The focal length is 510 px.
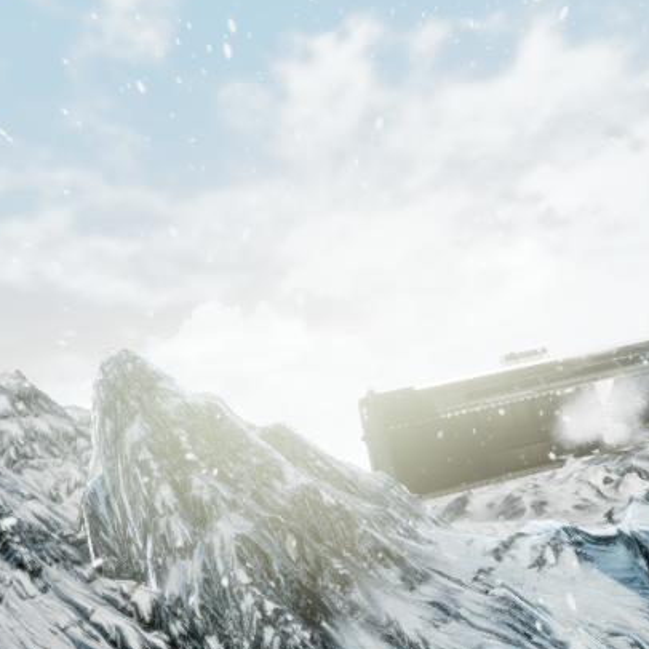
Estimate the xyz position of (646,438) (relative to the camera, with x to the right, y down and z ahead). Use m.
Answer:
(13.36, 4.80, 20.16)

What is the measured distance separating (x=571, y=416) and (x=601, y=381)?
1885 mm

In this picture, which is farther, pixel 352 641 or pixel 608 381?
pixel 608 381

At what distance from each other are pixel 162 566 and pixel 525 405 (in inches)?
697

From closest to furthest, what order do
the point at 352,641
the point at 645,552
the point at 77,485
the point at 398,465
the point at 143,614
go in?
the point at 352,641, the point at 143,614, the point at 645,552, the point at 77,485, the point at 398,465

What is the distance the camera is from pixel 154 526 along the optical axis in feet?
20.2

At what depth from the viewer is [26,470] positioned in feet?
26.3

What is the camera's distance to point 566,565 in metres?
6.21

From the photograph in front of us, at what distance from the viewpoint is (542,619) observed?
16.3ft

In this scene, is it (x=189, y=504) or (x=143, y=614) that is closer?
(x=143, y=614)

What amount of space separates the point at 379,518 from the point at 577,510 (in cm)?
831

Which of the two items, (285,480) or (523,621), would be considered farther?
(285,480)

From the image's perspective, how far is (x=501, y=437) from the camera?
786 inches

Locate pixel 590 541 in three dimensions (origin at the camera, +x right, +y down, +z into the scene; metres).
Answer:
(3.56, 2.92, 6.51)

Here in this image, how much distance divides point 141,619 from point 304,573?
5.38 feet

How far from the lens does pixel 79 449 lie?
8.90 m

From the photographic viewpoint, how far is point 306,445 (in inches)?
399

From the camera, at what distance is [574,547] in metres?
6.44

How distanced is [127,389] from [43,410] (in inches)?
94.0

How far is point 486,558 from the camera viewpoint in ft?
21.9

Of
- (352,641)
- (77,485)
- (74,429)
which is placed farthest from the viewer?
(74,429)

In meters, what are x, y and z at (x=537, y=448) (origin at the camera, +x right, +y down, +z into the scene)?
(8.60, 5.04, 19.84)

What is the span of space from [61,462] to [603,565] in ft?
26.5
